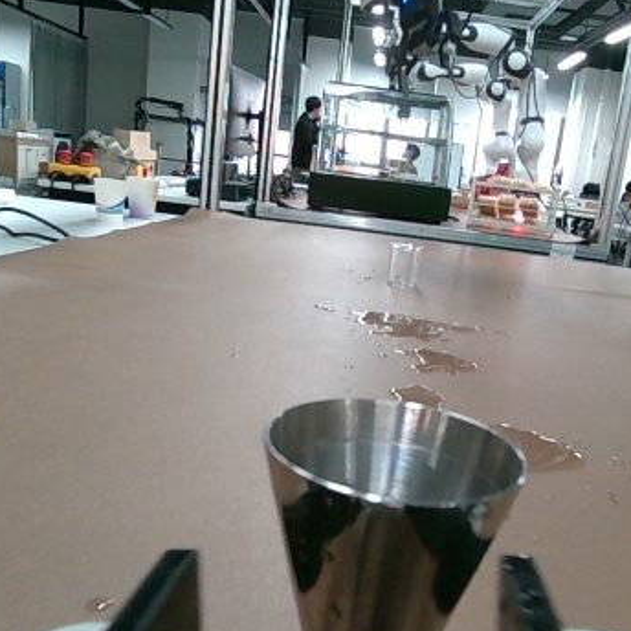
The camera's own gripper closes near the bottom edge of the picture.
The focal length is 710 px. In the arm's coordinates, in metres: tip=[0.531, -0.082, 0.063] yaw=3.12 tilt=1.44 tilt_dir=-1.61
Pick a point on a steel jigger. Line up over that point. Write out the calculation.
Steel jigger: at (389, 578)
Going straight down, the gripper lands at: (348, 604)
Error right in the image ≈ 0.008 m
Error up in the image ≈ -0.026 m, after correcting for the viewing angle (in raw pixels, the point is above the landing spot)
Image right, in the arm's axes = (cos(yaw), sin(yaw)) = (cos(3.12), sin(3.12)) = (-1.000, 0.022)
Image up, in the arm's axes = (-sin(yaw), cos(yaw)) = (-0.022, -1.000)
Move = error right × image right + error up × image up = 0.008 × (-1.000, 0.022) + (-0.026) × (-0.022, -1.000) = (-0.007, 0.026) m
Goal = tip + move = (0.531, -0.082) + (-0.007, 0.026) = (0.524, -0.056) m
Length of the move = √((-0.007)² + 0.026²) = 0.027 m
Already lined up (within 0.02 m)? 0.027 ≥ 0.02, so no
